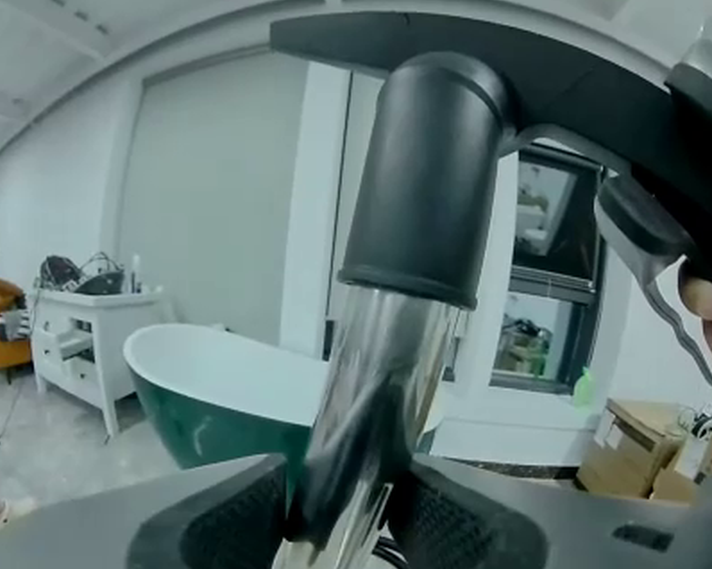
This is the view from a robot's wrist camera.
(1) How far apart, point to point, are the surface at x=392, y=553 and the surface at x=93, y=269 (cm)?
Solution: ~238 cm
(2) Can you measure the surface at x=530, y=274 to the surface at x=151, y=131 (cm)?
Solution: Around 281 cm.
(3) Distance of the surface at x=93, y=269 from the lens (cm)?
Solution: Maybe 142 cm.
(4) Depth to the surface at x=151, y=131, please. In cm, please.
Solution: About 165 cm.
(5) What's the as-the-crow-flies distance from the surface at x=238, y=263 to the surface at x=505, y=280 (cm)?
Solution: About 146 cm, straight-line.
